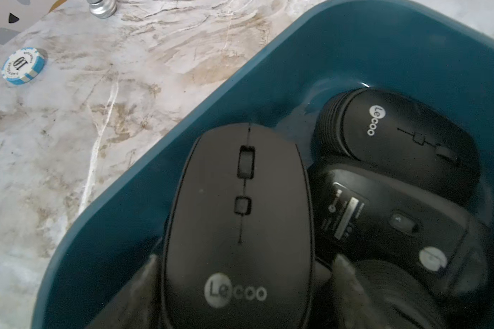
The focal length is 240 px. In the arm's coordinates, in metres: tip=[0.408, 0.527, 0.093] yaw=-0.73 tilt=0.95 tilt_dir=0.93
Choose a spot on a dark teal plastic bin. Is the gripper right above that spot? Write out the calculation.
Dark teal plastic bin: pixel (379, 41)
Where the gripper would land: (249, 270)
Gap right in the image ≈ 0.081 m
Gap up in the image ≈ 0.121 m
Image right, in the arm's axes = (cos(yaw), sin(yaw)) = (cos(-0.73), sin(-0.73)) = (0.745, -0.667)
Image up, in the arm's axes = (-sin(yaw), cos(yaw)) = (0.667, 0.745)
Move = gap right · image right + gap up · image up = 0.081 · (0.745, -0.667) + 0.121 · (0.667, 0.745) = (0.141, 0.036) m
New position = tip + move = (0.408, 0.527) + (0.141, 0.036) = (0.549, 0.563) m
Length of the move = √(0.141² + 0.036²) = 0.146 m
Lined up (within 0.02 m)? 0.146 ≥ 0.02, so no
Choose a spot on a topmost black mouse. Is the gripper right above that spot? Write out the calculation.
Topmost black mouse: pixel (377, 127)
Where the gripper would land: (249, 270)
Gap right in the image ≈ 0.074 m
Gap up in the image ≈ 0.072 m
Image right, in the arm's axes = (cos(yaw), sin(yaw)) = (cos(-0.73), sin(-0.73)) = (0.745, -0.667)
Image up, in the arm's axes = (-sin(yaw), cos(yaw)) = (0.667, 0.745)
Move = gap right · image right + gap up · image up = 0.074 · (0.745, -0.667) + 0.072 · (0.667, 0.745) = (0.103, 0.004) m
New position = tip + move = (0.408, 0.527) + (0.103, 0.004) = (0.511, 0.531) m
Length of the move = √(0.103² + 0.004²) = 0.103 m
Lined up (within 0.02 m)? 0.103 ≥ 0.02, so no
